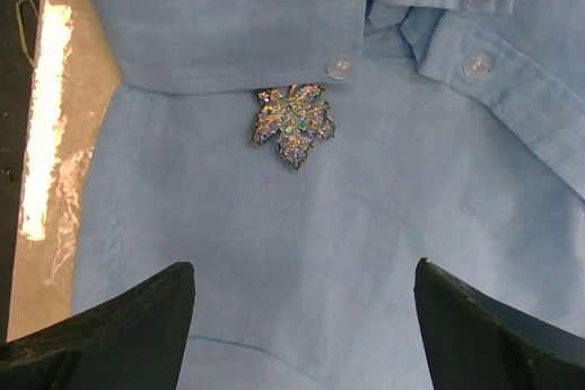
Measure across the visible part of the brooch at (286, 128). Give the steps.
True size ≈ 3.8 cm
Endpoints: (253, 133), (333, 122)
Apparent size = √((333 - 253)² + (133 - 122)²) = 81 px
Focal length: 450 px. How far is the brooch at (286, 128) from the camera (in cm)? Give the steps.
Depth = focal length · true size / apparent size = 450 · 3.8 / 81 = 21.1 cm
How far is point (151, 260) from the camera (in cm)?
20.6
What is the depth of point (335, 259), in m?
0.234
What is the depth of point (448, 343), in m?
0.112
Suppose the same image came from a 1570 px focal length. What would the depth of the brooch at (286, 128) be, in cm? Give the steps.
Depth = focal length · true size / apparent size = 1570 · 3.8 / 81 = 73.7 cm
